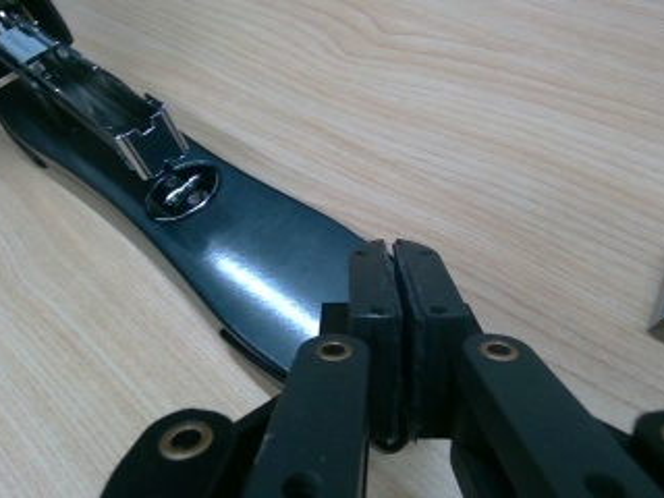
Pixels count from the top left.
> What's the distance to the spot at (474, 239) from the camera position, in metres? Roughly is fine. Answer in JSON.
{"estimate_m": 0.15}
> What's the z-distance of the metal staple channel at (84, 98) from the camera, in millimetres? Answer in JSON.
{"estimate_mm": 157}
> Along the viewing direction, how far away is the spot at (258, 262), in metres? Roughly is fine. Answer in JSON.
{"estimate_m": 0.14}
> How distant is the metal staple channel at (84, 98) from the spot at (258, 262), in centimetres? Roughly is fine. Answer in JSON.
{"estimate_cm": 8}
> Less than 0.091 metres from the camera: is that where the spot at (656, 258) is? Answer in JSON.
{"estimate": false}
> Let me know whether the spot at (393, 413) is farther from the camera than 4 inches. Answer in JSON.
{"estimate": false}
